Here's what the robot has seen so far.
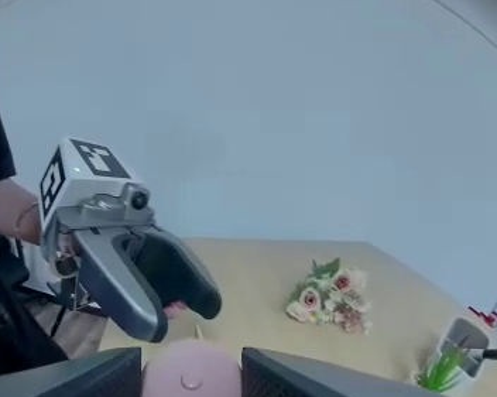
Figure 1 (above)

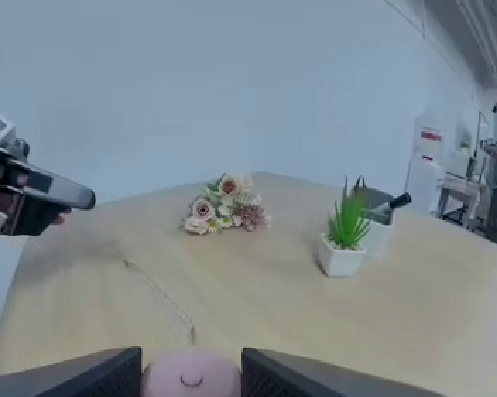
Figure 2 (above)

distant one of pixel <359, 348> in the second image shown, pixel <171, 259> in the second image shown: Pixel <171, 259> in the second image shown.
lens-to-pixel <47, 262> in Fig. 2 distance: 0.266m.
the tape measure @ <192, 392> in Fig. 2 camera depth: 0.069m.
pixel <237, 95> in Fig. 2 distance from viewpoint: 1.013m.
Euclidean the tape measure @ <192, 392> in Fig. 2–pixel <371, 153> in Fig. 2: 1.900m.
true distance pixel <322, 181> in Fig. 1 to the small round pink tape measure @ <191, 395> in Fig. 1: 0.972m.
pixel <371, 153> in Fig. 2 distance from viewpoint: 1.639m.
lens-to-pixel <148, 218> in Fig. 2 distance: 0.485m.
